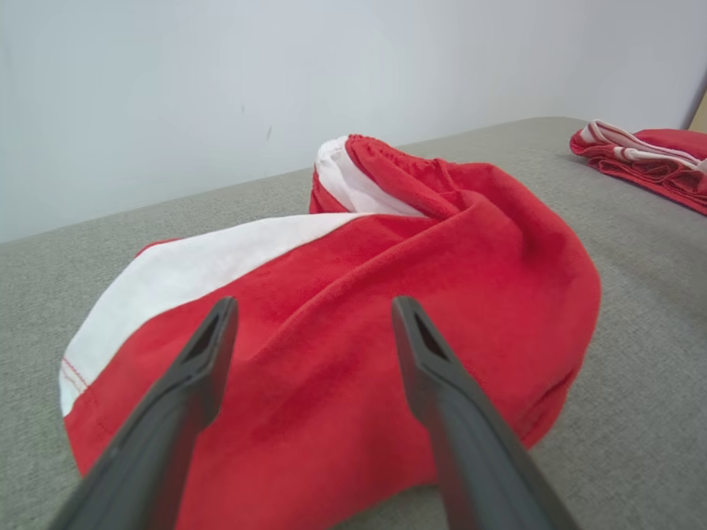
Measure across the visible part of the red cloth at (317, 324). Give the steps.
Physical size ≈ 11.9 cm
Edge pixels: (271, 218), (392, 494)
Apparent size = √((392 - 271)² + (494 - 218)²) = 301 px
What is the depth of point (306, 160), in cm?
55.9
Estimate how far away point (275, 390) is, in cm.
13.7
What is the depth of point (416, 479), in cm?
13.2
